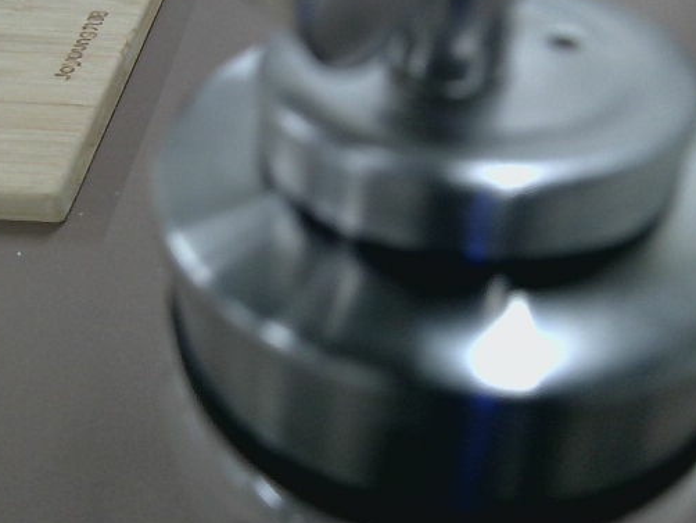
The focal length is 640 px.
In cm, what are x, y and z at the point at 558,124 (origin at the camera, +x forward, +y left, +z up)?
(20.2, -6.6, 4.3)

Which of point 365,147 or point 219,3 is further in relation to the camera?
point 219,3

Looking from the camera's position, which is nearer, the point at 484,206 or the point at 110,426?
the point at 484,206

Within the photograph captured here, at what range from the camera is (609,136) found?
0.665 feet

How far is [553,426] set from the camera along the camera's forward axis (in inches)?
6.91

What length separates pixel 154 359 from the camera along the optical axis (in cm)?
23.6

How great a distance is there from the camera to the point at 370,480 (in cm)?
17.3

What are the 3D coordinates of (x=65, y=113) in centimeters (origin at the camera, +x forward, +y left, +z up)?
(30.3, 13.5, 7.1)

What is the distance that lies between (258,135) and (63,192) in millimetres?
112

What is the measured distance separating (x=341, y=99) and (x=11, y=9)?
0.897ft

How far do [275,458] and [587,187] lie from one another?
0.393ft

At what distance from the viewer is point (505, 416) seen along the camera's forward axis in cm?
16.8

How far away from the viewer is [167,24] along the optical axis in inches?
15.46

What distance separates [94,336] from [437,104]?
15.2 cm

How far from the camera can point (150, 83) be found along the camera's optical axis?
0.35 metres

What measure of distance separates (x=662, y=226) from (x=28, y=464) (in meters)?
0.22

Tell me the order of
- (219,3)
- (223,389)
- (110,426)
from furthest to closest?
1. (219,3)
2. (110,426)
3. (223,389)

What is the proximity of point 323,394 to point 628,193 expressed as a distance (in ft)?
0.37

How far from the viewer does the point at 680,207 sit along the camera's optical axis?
0.762 ft

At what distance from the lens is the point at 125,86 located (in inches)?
13.65

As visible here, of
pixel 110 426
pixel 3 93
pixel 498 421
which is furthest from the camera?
pixel 3 93

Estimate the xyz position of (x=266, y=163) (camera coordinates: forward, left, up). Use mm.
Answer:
(207, 26, 32)
